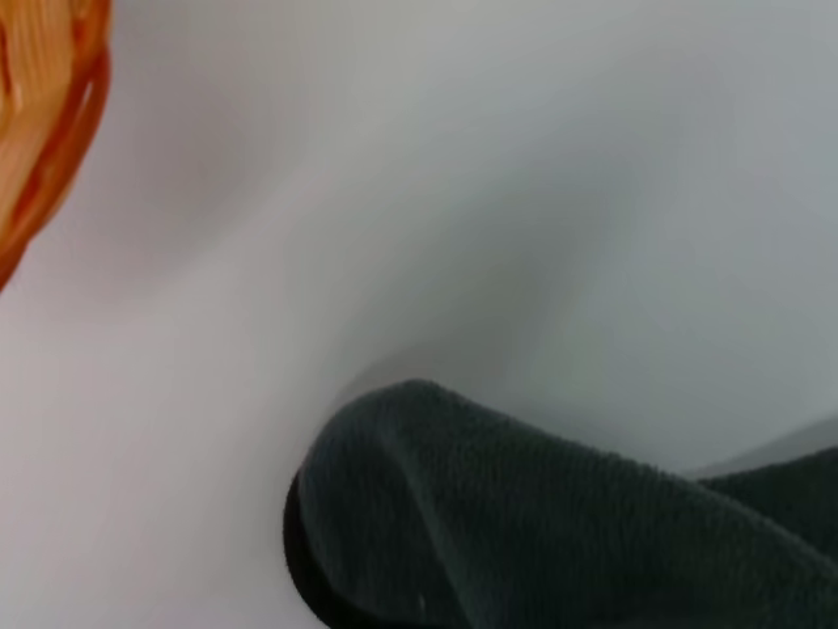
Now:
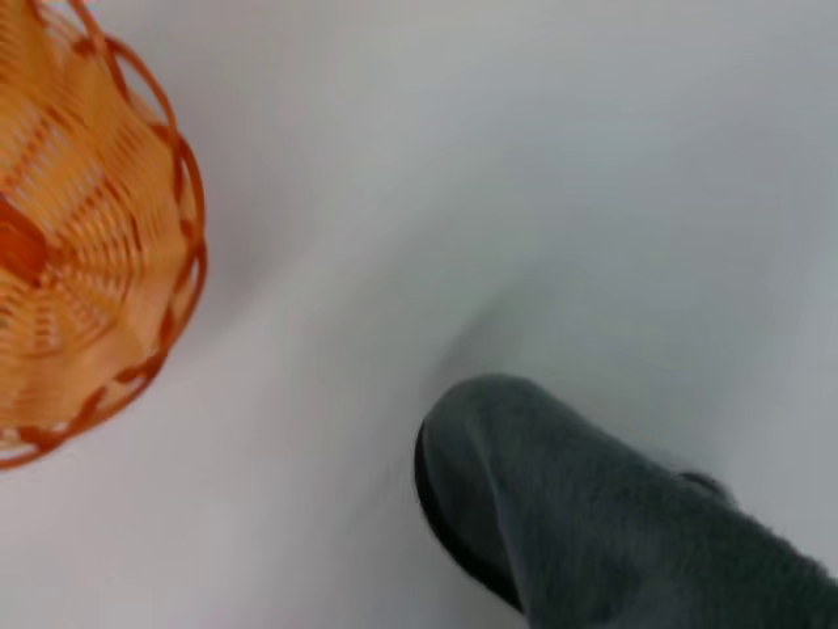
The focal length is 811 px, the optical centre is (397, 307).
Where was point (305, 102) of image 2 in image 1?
out of view
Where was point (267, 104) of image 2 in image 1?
out of view
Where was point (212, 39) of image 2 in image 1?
out of view
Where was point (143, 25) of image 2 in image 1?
out of view
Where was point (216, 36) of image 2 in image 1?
out of view
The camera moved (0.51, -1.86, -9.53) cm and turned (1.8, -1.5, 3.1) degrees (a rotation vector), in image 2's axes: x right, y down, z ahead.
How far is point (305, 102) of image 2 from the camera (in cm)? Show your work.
Match in image 1: out of view, so can't triangulate
Depth ~ 27.5 cm
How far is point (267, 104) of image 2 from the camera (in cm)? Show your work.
Match in image 1: out of view, so can't triangulate
Depth ~ 27.4 cm
